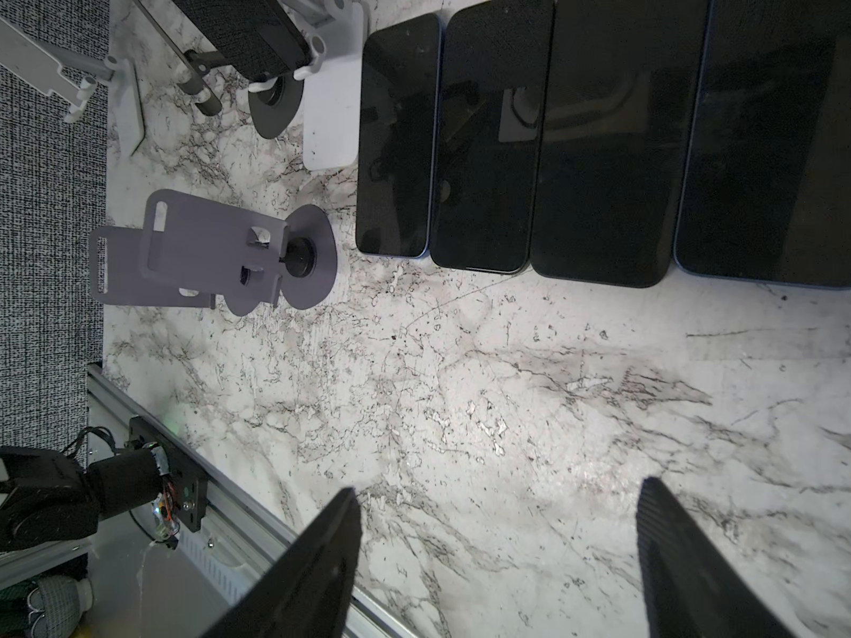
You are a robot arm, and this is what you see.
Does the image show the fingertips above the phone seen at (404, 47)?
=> No.
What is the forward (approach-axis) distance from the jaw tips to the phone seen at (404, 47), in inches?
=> Roughly 8.9 inches ahead of the tips.
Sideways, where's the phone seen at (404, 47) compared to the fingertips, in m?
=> Roughly 0.045 meters left for the phone seen at (404, 47).
